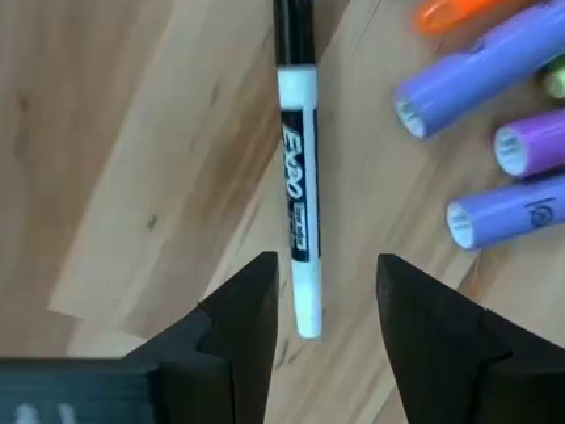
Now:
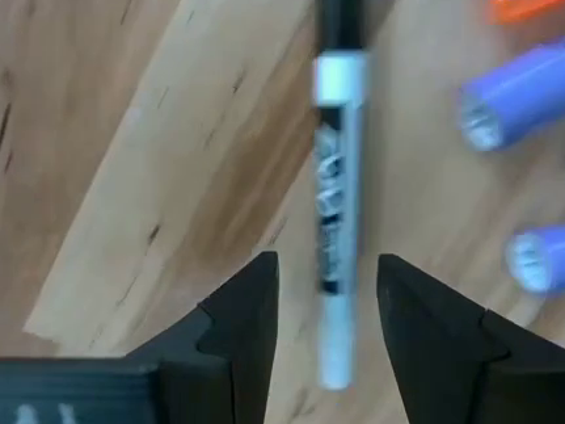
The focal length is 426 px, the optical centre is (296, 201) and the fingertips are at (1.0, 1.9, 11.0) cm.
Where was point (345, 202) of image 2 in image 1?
[307, 185]
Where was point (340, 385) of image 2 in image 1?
[313, 334]
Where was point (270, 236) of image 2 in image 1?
[250, 214]
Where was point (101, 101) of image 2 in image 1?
[102, 114]
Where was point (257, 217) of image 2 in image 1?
[238, 199]
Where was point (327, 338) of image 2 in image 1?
[301, 297]
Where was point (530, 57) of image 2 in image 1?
[448, 60]
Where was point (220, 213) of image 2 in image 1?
[208, 199]
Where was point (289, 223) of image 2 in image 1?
[265, 203]
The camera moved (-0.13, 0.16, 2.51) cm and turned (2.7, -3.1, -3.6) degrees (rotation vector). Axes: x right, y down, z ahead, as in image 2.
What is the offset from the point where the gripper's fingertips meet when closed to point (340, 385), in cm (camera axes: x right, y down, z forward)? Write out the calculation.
In image 1: (313, 334)
Lens distortion: small
Corrected for the turn = (313, 334) rotated by (-2.7, 3.1, 3.6) degrees = (327, 358)
Shift in y = 358 - 385 = -27 px
Pixels from centre = 358 - 201 = 157 px
Depth = (focal length × move down - pixels from centre × move ahead) / shift = (426 × 0.16 - 157 × 2.51) / (-27) = (68.16 - 394.07) / (-27) = -325.91 / (-27) = 12.1 cm
Right of the camera = (x - centre x) × depth / focal length = (340 - 296) × 12.1 / 426 = 1.2 cm
Down from the camera = (y - centre y) × depth / focal length = (385 - 201) × 12.1 / 426 = 5.2 cm
Offset = (right, down, depth) - fingertips = (1.2, 5.2, 12.1) - (1.0, 1.9, 11.0) = (0.2, 3.3, 1.1) cm
Would closing now pinch that exact spot? no
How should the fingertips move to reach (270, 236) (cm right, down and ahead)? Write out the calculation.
In image 1: (250, 214)
Lens distortion: small
Corrected for the turn = (250, 214) rotated by (-2.7, 3.1, 3.6) degrees = (272, 232)
Shift in y = 232 - 236 = -4 px, too small to triangulate
Estimated depth ≈ 11.5 cm
Right of the camera = (x - centre x) × depth / focal length = (270 - 296) × 11.5 / 426 = -0.7 cm
Down from the camera = (y - centre y) × depth / focal length = (236 - 201) × 11.5 / 426 = 0.9 cm
Offset = (right, down, depth) - fingertips = (-0.7, 0.9, 11.5) - (1.0, 1.9, 11.0) = (-1.7, -1.0, 0.5) cm
Would closing now pinch that exact spot? maybe
